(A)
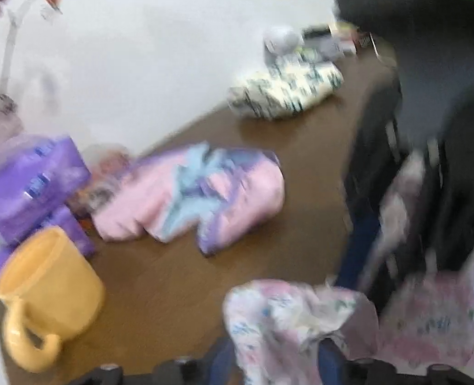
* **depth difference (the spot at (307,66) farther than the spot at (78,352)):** 36 cm
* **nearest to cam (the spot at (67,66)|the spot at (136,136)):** the spot at (67,66)
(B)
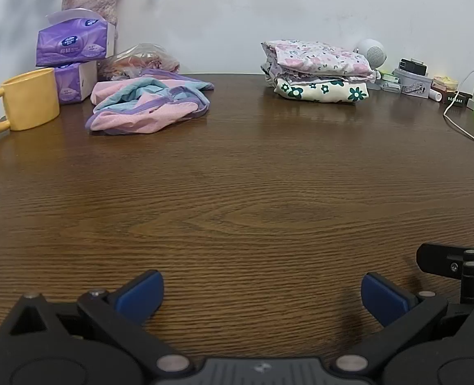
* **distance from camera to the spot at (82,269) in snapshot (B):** 17 cm
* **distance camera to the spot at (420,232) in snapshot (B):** 21 cm
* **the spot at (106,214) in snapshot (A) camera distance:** 42 cm
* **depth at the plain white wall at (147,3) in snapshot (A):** 62 cm
